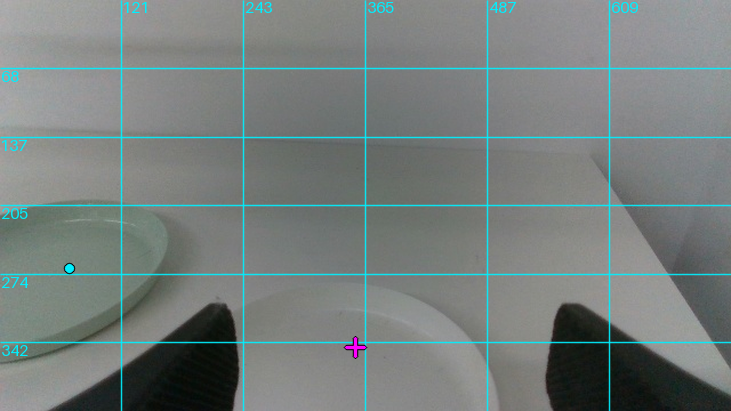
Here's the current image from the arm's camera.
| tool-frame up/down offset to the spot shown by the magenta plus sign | down: 130 millimeters |
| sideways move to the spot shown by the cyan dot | left: 237 millimeters |
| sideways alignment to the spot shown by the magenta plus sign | left: 12 millimeters |
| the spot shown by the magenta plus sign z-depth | 337 millimeters |
